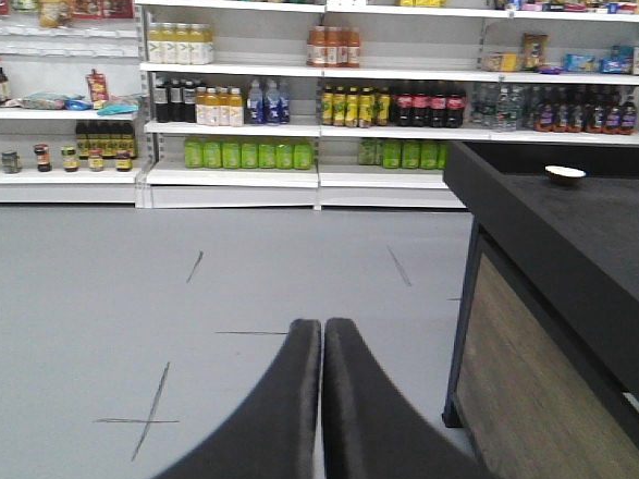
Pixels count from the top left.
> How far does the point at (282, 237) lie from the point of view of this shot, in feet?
That's 8.2 feet.
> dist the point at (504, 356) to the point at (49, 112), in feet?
Roughly 8.0 feet.
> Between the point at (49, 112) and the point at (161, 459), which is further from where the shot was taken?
That would be the point at (49, 112).
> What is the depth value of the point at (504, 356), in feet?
It's 3.5 feet away.
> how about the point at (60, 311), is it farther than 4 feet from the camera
yes
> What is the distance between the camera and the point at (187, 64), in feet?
About 8.5 feet.
